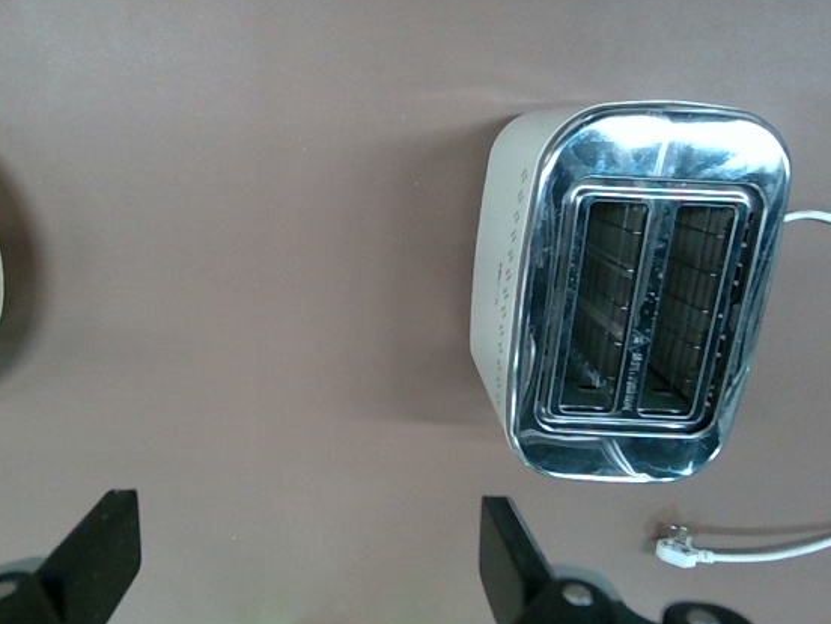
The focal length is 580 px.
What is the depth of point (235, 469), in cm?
60.7
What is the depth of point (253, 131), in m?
0.512
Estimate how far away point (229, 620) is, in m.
0.663
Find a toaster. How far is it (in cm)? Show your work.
Location: (631, 216)
Edge pixels: (601, 479), (645, 102)
Size in the image = √((645 − 601)² + (479 − 102)²) = 380 px
Actual size ≈ 24.4 cm
Distance = focal length × actual size / size in the image = 580 × 24.4 / 380 = 37.2 cm
